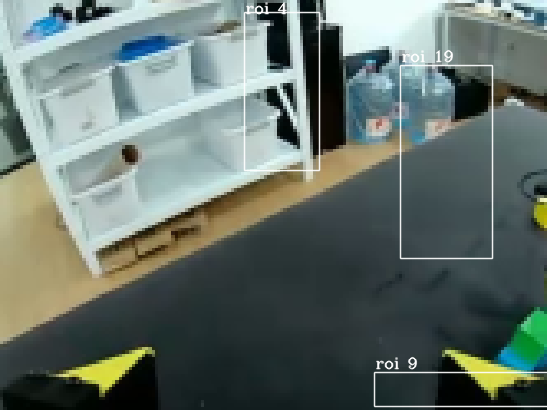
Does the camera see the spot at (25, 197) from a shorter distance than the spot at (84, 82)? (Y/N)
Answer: N.
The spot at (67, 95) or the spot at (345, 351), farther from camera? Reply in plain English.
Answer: Of the spot at (67, 95) and the spot at (345, 351), the one with the larger depth is the spot at (67, 95).
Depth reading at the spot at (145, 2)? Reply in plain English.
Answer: The spot at (145, 2) has a depth from the camera of 127 centimetres.
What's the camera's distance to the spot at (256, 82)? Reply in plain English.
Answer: Relative to the camera, the spot at (256, 82) sits at a depth of 156 centimetres.
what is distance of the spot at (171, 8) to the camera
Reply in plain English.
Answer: In camera coordinates, the spot at (171, 8) has a depth of 127 centimetres.
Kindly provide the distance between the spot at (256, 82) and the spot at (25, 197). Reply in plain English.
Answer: The segment joining the spot at (256, 82) and the spot at (25, 197) has a length of 177 centimetres.
